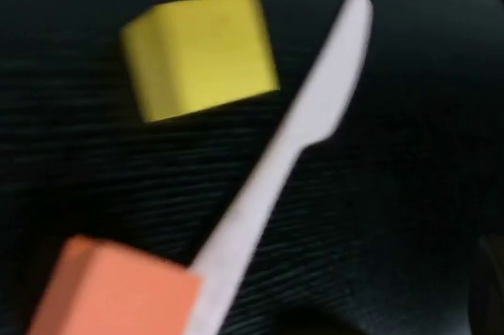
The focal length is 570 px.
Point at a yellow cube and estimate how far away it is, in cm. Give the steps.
Location: (199, 53)
Opposite edges: (186, 0), (212, 106)
Apparent size = √((212 - 186)² + (106 - 0)²) = 109 px
True size ≈ 4.0 cm
Distance from the camera = focal length × true size / apparent size = 570 × 4.0 / 109 = 20.9 cm
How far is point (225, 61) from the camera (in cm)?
21.1
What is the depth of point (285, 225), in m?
0.260
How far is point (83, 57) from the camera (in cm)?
21.7
